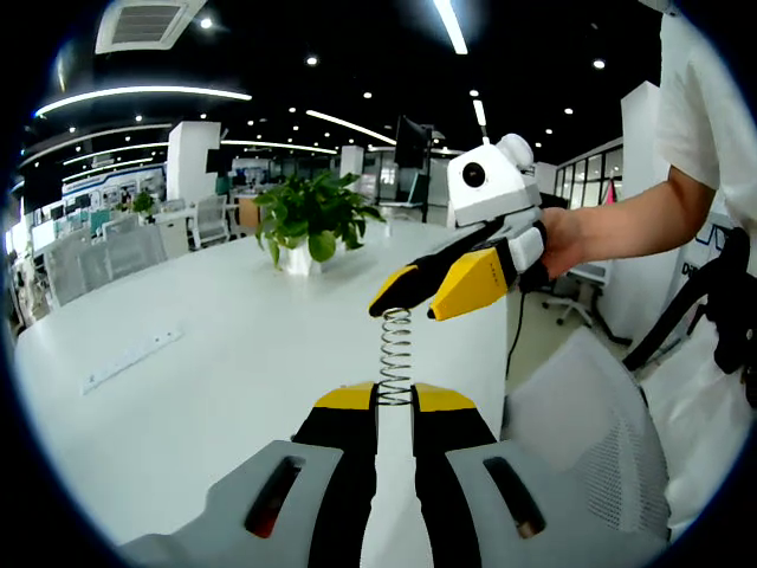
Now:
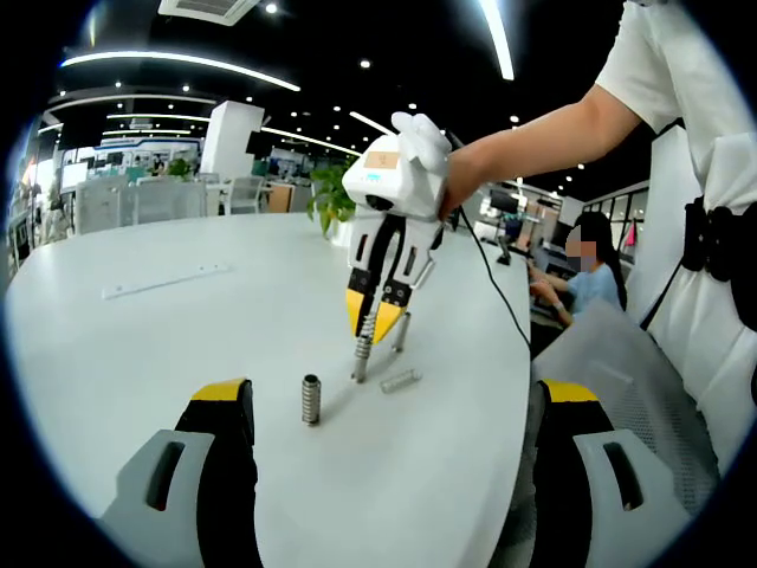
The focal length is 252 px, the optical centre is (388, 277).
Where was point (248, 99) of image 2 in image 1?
[203, 117]
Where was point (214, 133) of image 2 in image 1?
[174, 156]
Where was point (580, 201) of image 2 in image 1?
[552, 165]
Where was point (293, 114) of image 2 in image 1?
[250, 122]
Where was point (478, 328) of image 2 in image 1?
[444, 363]
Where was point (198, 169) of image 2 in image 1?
[165, 196]
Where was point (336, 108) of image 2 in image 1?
[291, 109]
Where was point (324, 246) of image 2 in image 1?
[279, 278]
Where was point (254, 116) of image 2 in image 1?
[211, 132]
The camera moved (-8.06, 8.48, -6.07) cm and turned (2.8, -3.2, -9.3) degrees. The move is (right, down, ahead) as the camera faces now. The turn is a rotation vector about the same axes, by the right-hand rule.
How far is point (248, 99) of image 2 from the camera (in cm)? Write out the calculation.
Same point in image 1: (203, 117)
Lens distortion: too large to triangulate
Depth ~ 404.0 cm
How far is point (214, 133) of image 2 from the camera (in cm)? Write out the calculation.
Same point in image 1: (174, 156)
Lens distortion: too large to triangulate
Depth ~ 392.7 cm
